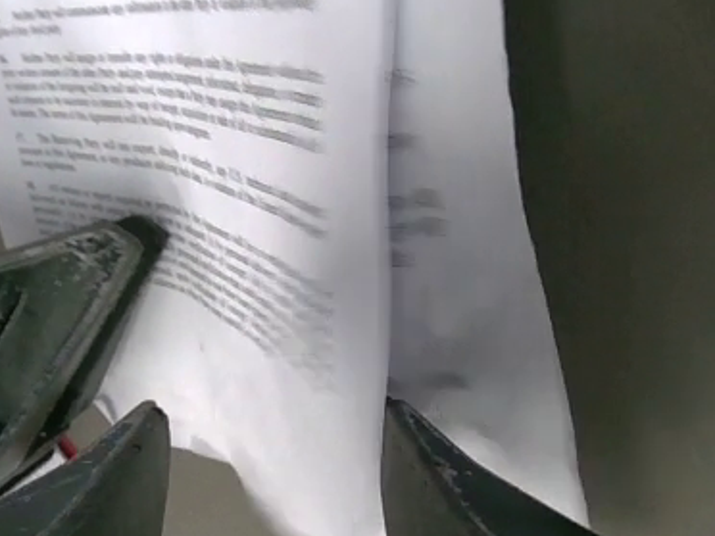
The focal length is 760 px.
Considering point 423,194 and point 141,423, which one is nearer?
point 141,423

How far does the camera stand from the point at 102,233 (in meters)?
0.198

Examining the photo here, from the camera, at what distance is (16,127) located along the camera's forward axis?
10.07 inches

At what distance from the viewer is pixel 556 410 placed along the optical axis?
0.536ft

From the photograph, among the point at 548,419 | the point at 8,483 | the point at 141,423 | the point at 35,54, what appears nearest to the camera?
the point at 141,423

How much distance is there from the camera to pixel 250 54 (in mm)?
181

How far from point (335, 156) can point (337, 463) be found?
0.088 metres

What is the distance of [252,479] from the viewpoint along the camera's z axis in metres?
0.238

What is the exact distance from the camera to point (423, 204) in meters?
0.166

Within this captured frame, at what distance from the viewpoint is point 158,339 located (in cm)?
24.5

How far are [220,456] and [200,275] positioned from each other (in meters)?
0.066

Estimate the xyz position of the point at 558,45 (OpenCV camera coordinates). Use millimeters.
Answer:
(35, -40, 140)

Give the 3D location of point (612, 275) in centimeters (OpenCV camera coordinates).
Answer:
(4.8, 0.2, 14.7)

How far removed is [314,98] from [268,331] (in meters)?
0.068

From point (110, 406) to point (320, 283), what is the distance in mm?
132

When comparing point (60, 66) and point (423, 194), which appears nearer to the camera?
point (423, 194)

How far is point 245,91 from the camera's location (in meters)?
0.186

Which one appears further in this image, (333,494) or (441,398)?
(333,494)

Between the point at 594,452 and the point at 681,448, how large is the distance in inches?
0.70

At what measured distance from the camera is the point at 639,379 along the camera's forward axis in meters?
0.150

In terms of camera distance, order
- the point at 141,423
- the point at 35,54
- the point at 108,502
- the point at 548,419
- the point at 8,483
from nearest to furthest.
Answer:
the point at 108,502 → the point at 141,423 → the point at 548,419 → the point at 8,483 → the point at 35,54

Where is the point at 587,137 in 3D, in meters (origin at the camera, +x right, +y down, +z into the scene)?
(0.041, -0.023, 0.142)

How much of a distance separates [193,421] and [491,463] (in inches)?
4.38
